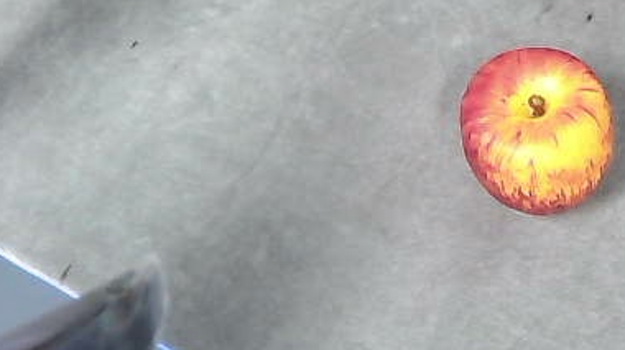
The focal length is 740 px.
> Tell me the distance from the camera to the apple at pixel x=537, y=119. (in mm)
About 319 millimetres
> am I lined up on the apple at pixel x=537, y=119 to within 30 millimetres
Answer yes or no.
No
